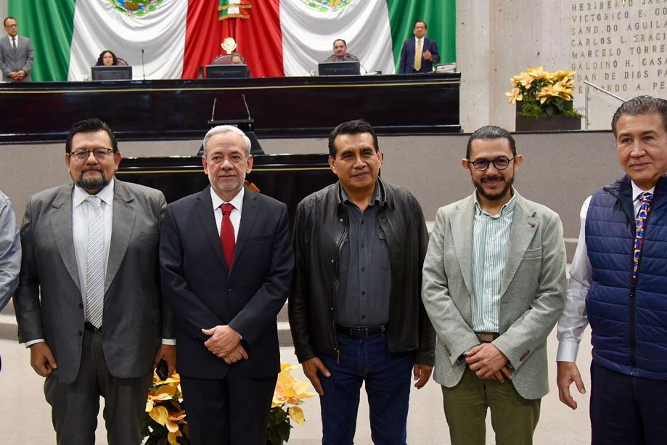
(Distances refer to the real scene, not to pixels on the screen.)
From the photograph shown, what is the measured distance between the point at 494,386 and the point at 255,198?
3.32 ft

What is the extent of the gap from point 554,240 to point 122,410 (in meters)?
1.58

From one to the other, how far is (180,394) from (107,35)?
826 cm

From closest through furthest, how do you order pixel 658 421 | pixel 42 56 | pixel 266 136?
pixel 658 421
pixel 266 136
pixel 42 56

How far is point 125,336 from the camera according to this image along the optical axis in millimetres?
2756

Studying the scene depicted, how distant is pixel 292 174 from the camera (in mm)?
6005

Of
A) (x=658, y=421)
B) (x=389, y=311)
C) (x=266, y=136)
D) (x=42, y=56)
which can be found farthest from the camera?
(x=42, y=56)

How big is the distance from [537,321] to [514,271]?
17cm

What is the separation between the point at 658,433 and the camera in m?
2.37

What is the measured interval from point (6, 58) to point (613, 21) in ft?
24.7

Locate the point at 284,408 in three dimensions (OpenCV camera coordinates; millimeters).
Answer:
(-207, 788, 3415)

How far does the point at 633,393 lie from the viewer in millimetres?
2402

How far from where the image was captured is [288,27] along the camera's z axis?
10.9m

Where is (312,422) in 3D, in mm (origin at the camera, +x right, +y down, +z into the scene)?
(-118, 1104, 4464)

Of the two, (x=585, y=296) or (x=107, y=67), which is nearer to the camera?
(x=585, y=296)

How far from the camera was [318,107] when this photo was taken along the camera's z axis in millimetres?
8109

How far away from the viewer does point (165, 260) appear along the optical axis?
9.06 feet

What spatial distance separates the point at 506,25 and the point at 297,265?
30.2 ft

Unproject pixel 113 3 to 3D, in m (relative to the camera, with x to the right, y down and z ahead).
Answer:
(-2.93, -2.91, 10.70)

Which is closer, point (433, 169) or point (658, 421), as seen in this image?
point (658, 421)

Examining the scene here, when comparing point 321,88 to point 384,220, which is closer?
point 384,220

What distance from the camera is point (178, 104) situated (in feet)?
25.8

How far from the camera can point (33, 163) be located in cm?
765
